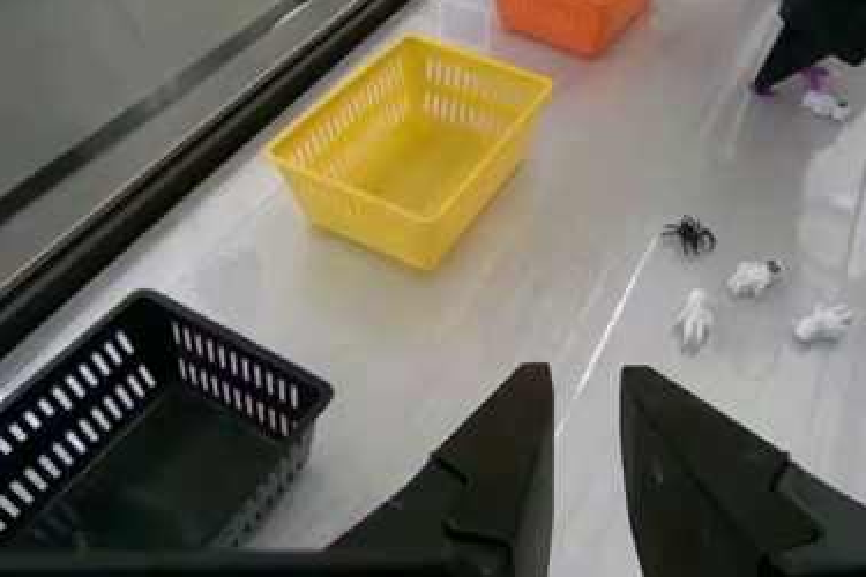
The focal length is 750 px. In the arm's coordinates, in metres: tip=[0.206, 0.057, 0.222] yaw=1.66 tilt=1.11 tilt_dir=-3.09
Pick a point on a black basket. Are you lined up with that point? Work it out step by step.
Black basket: at (137, 455)
Going straight down, the gripper lands: below the picture
Gap right in the picture ≈ -0.174 m
Gap up in the picture ≈ 0.112 m
Picture right, in the arm's axes = (cos(yaw), sin(yaw)) = (cos(1.66), sin(1.66)) = (-0.089, 0.996)
Picture up, in the arm's axes = (-sin(yaw), cos(yaw)) = (-0.996, -0.089)
Move = gap right × picture right + gap up × picture up = -0.174 × (-0.089, 0.996) + 0.112 × (-0.996, -0.089) = (-0.096, -0.183) m
Target = tip + move = (0.206, 0.057) + (-0.096, -0.183) = (0.110, -0.126) m
Length of the move = √((-0.096)² + (-0.183)²) = 0.207 m
Lined up (within 0.02 m)? 0.207 ≥ 0.02, so no
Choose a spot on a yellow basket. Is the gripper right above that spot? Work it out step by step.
Yellow basket: at (400, 155)
Going straight down, the gripper lands: below the picture
Gap right in the picture ≈ -0.077 m
Gap up in the picture ≈ 0.338 m
Picture right, in the arm's axes = (cos(yaw), sin(yaw)) = (cos(1.66), sin(1.66)) = (-0.089, 0.996)
Picture up, in the arm's axes = (-sin(yaw), cos(yaw)) = (-0.996, -0.089)
Move = gap right × picture right + gap up × picture up = -0.077 × (-0.089, 0.996) + 0.338 × (-0.996, -0.089) = (-0.330, -0.107) m
Target = tip + move = (0.206, 0.057) + (-0.330, -0.107) = (-0.124, -0.050) m
Length of the move = √((-0.330)² + (-0.107)²) = 0.347 m
Lined up (within 0.02 m)? 0.347 ≥ 0.02, so no
